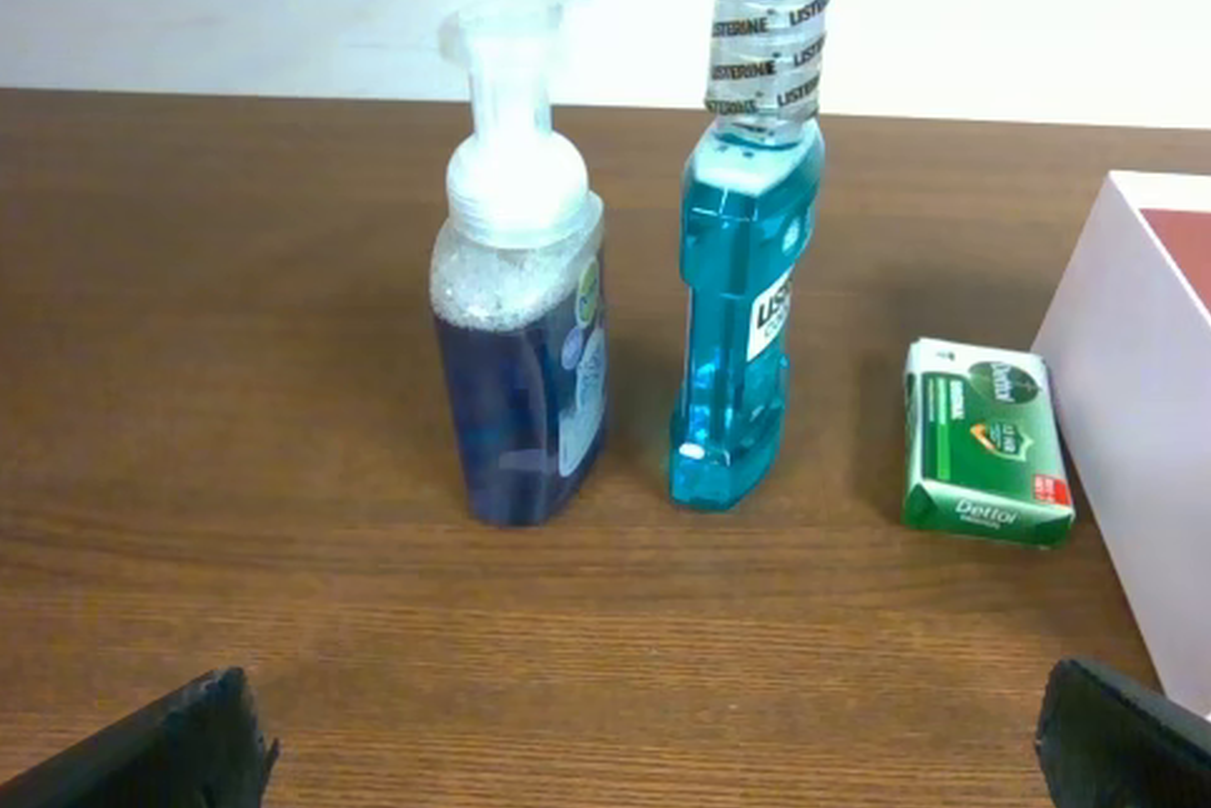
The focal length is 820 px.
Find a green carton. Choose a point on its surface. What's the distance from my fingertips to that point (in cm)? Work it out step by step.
Where the fingertips would meet: pixel (653, 708), depth ≈ 9.5 cm
Green carton: pixel (986, 473), depth ≈ 29.0 cm
Forward = object depth - fingertip depth = 29.0 - 9.5 = 19.5 cm
Right of the fingertips ≈ 11.7 cm
Down from the fingertips ≈ -1.5 cm
Total distance = √(forward² + right² + down²) = √(19.5² + 11.7² + (-1.5)²) = 22.8 cm
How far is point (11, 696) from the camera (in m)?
0.248
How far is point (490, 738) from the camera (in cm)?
24.1
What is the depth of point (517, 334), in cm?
24.6
